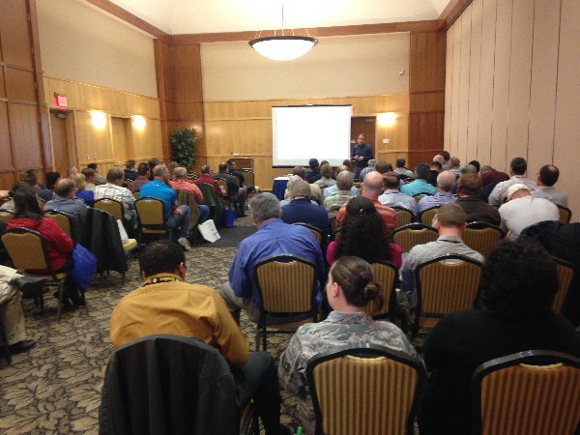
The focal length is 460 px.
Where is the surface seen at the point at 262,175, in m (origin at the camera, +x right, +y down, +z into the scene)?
(-0.92, -1.41, 15.41)

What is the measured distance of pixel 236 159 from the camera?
1479 centimetres

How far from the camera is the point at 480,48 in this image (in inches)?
382

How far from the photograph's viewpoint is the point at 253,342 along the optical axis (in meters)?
3.93

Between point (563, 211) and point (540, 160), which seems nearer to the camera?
point (563, 211)

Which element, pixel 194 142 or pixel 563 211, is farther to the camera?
pixel 194 142

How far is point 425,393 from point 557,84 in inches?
223

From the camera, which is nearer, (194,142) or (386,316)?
(386,316)

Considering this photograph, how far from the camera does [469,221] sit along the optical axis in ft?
14.1

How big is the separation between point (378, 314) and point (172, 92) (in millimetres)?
13705

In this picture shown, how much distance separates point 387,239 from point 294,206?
156cm

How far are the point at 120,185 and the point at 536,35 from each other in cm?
653

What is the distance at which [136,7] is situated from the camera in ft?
39.7

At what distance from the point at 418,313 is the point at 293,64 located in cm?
1292

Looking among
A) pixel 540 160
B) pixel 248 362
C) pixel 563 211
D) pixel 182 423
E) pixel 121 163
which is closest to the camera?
pixel 182 423

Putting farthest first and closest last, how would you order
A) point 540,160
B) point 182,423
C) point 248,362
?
point 540,160
point 248,362
point 182,423

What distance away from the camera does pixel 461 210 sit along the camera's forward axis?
3.10 metres

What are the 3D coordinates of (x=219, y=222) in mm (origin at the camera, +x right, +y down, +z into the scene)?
(-1435, 109, 9406)

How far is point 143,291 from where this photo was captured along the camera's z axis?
1.98m

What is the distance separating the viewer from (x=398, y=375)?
160cm

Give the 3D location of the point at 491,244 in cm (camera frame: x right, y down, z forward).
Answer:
(169, 22, 385)

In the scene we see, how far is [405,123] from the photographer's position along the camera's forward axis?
47.2 ft

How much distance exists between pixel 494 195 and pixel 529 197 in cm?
163
